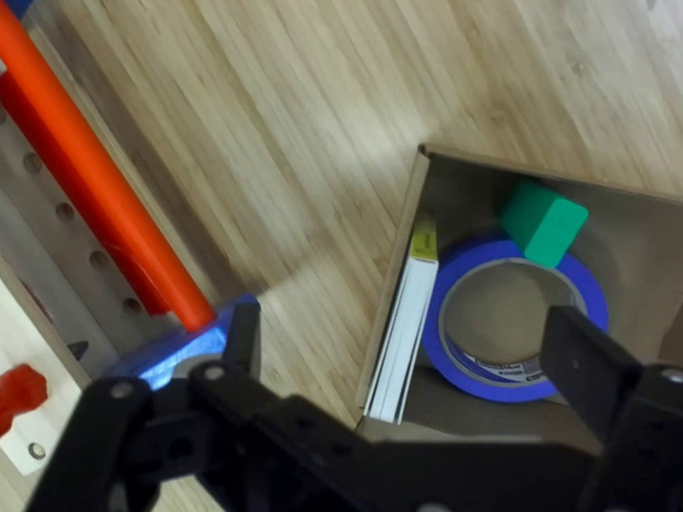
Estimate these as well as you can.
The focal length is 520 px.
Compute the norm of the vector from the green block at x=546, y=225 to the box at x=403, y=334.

approx. 77 mm

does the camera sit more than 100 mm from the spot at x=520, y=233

yes

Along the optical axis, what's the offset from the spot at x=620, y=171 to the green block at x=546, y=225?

approx. -79 mm

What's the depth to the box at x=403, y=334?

approx. 239 mm

